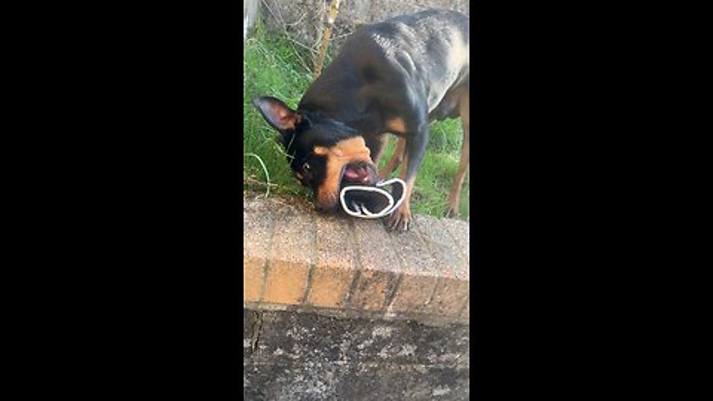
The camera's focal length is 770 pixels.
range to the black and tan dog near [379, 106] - 138 cm
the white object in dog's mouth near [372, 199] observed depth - 136 cm
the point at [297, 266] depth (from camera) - 128 cm
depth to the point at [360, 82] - 138 cm
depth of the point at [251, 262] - 127 cm
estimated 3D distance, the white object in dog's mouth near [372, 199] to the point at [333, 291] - 18 cm
